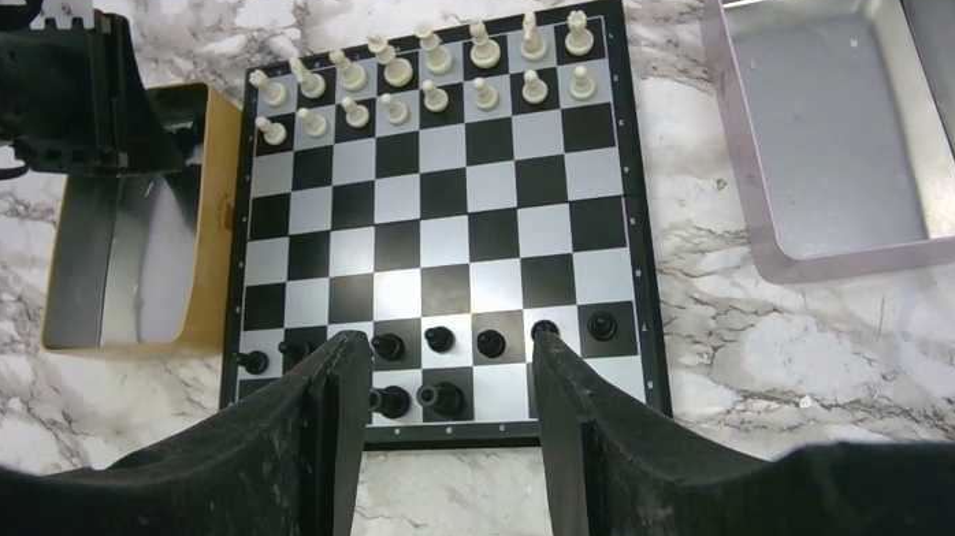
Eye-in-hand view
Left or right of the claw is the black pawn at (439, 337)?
Left

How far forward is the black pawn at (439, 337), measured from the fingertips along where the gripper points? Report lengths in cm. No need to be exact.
11 centimeters

